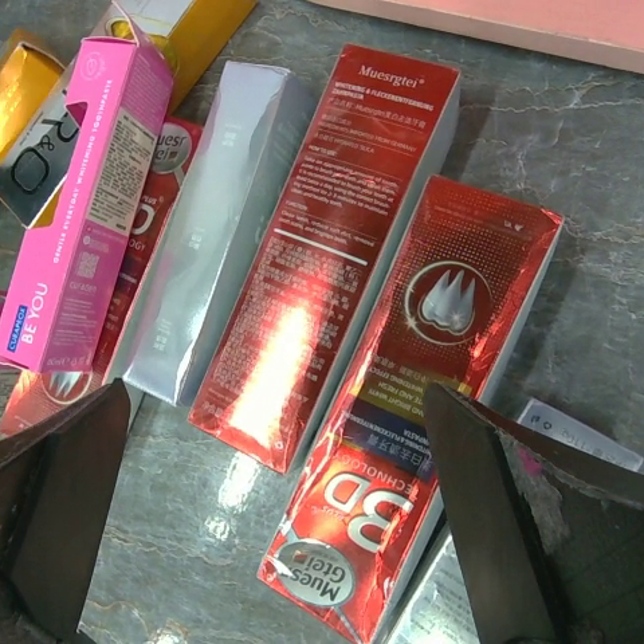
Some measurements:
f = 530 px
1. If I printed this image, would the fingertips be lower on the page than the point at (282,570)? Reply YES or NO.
NO
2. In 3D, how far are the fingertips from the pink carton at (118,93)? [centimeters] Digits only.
17.0
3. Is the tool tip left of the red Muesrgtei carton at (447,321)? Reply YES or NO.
YES
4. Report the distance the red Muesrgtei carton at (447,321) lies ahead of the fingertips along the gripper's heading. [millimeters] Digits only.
59
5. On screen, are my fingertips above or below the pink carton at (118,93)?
below
